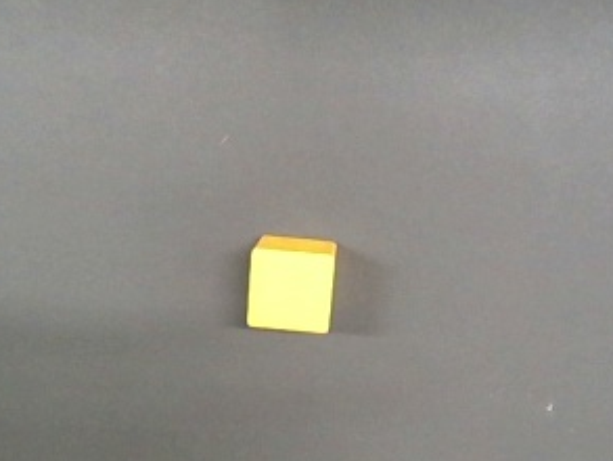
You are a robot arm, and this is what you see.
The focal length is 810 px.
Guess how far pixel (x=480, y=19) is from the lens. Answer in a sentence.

The camera sees pixel (x=480, y=19) at a depth of 20in.

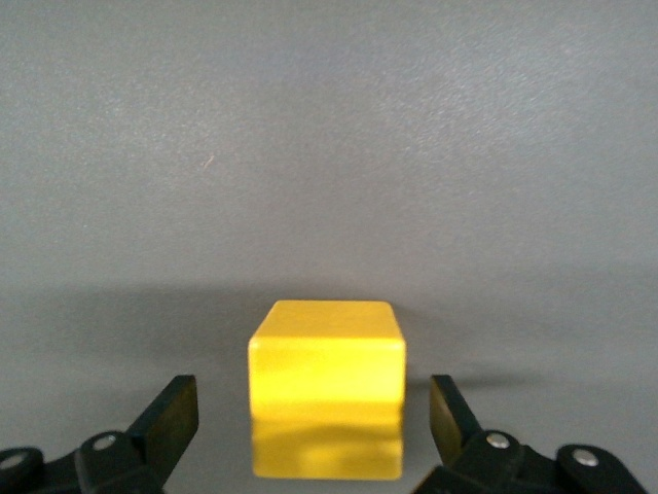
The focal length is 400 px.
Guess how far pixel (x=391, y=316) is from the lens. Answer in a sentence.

The camera sees pixel (x=391, y=316) at a depth of 6in.

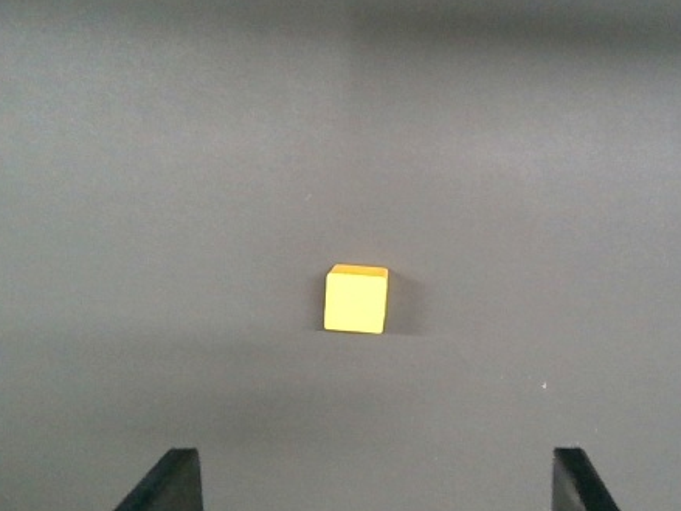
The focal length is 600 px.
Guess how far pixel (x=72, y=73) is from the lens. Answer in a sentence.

The camera sees pixel (x=72, y=73) at a depth of 23in.

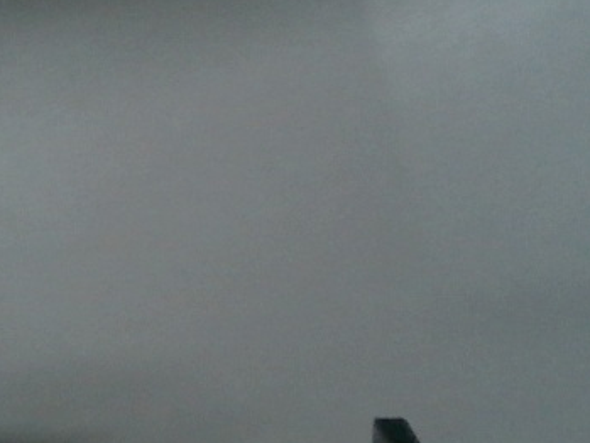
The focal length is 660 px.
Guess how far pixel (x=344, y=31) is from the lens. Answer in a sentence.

The camera sees pixel (x=344, y=31) at a depth of 20in.

